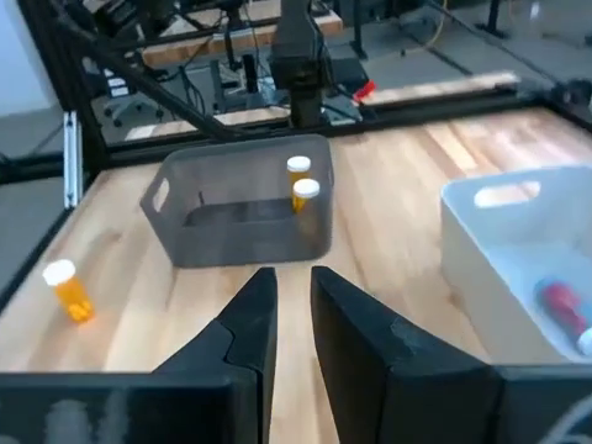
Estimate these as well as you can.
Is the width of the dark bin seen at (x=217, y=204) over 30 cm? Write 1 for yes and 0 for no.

0

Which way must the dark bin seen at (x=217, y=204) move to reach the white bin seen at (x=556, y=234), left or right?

right

